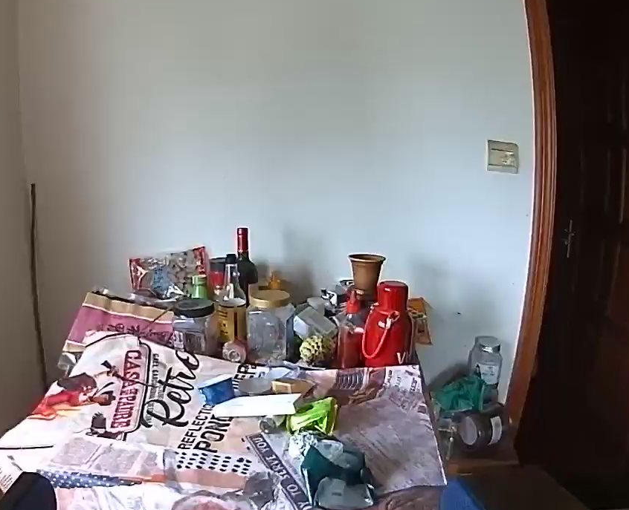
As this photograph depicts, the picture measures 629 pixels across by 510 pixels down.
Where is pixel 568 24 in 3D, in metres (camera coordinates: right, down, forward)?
(1.282, -1.211, 1.825)

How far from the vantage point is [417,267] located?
1256 millimetres

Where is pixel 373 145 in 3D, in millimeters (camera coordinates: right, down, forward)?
(161, -295, 1203)

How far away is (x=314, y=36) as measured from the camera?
3.785 feet

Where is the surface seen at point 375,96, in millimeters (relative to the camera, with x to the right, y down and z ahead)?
(169, -429, 1174)

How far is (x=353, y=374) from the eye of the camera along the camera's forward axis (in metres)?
0.94

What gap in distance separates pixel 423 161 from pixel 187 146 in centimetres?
64.1

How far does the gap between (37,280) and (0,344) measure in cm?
27.4

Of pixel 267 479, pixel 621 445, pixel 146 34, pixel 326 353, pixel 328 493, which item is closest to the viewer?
pixel 328 493

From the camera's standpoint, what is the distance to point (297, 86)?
3.889ft

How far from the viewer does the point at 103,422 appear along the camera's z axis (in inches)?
28.71

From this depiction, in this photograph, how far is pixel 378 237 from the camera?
1.25 metres

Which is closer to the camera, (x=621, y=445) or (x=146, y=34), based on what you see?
(x=146, y=34)

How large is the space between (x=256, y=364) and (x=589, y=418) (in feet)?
5.89

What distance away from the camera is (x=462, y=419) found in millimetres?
1094

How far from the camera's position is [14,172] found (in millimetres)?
1221

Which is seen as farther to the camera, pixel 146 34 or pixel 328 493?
pixel 146 34

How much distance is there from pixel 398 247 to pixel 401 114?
0.36 meters

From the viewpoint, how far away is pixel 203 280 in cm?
115.7

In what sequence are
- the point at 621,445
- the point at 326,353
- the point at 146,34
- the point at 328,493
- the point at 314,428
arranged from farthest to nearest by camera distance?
the point at 621,445, the point at 146,34, the point at 326,353, the point at 314,428, the point at 328,493

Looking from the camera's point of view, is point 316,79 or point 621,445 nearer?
point 316,79

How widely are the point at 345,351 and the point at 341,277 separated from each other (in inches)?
12.48

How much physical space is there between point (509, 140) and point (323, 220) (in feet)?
1.87
